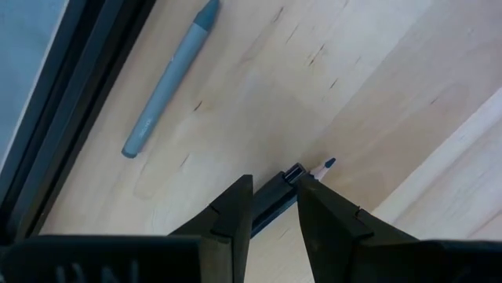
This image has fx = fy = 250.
1. State the distance between the gripper fingertips and the grey-blue crayon at pixel column 169, row 79. Report lengths in cm.
7.0
